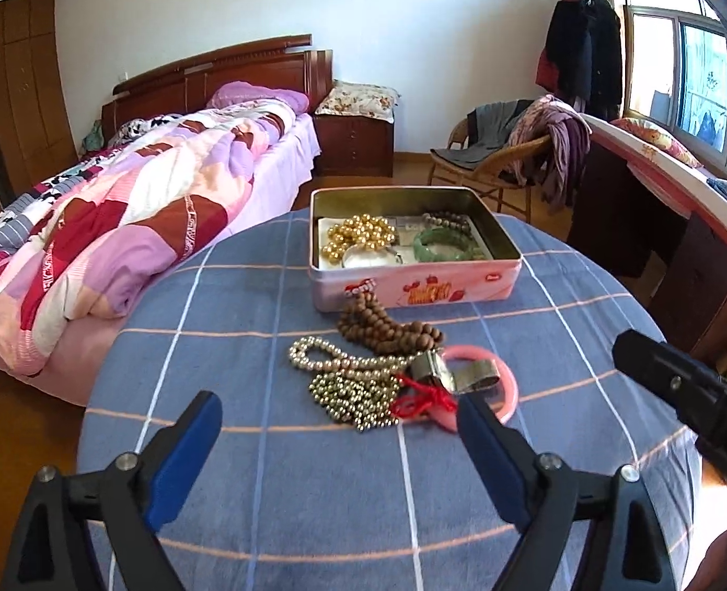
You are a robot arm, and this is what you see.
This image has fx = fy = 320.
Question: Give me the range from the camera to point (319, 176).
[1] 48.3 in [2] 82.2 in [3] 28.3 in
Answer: [2] 82.2 in

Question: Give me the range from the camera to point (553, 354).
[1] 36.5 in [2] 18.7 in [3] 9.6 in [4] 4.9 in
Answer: [3] 9.6 in

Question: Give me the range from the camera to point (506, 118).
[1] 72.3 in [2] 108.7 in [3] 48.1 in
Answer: [3] 48.1 in

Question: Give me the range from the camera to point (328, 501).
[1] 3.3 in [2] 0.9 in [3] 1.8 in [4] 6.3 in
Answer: [4] 6.3 in

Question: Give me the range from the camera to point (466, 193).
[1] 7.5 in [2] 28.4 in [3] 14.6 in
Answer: [3] 14.6 in

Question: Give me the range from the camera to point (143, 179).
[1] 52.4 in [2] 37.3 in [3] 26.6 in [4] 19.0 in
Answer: [3] 26.6 in

